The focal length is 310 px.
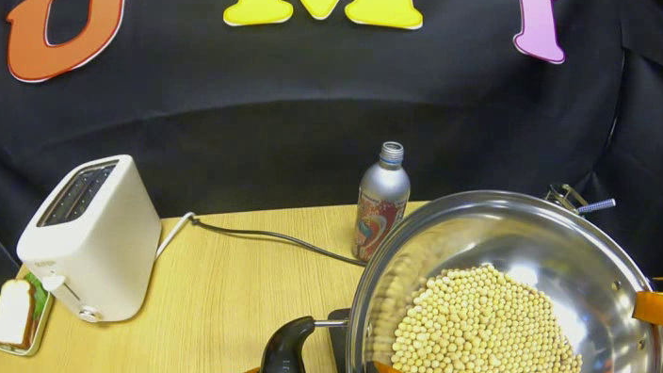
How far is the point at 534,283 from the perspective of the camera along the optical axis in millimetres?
215

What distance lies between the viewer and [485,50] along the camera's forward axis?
19.81 inches

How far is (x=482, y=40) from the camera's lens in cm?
49.1

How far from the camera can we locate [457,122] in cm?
58.1

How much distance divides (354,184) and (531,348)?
484 millimetres

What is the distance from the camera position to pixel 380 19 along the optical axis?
0.449m

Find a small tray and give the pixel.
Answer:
[37,333]

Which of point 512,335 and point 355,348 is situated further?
point 512,335

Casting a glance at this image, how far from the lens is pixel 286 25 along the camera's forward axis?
1.449 ft

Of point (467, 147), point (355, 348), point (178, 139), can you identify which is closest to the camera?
point (355, 348)

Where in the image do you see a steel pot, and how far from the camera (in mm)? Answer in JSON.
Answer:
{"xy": [573, 274], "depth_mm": 201}

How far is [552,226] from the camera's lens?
0.211 metres

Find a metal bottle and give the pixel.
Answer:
[381, 200]

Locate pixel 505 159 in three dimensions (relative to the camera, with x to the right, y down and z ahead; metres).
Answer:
(0.408, -0.091, 0.632)

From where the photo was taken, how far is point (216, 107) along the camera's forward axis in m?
0.495

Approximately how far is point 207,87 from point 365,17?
30.0cm

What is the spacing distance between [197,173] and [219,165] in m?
0.047

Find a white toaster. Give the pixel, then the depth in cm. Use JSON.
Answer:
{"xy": [92, 237], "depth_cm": 23.7}

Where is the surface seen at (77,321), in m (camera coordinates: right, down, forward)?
(-0.347, 0.182, 0.258)

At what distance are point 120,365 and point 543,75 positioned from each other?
964 millimetres

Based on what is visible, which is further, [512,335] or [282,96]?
[282,96]
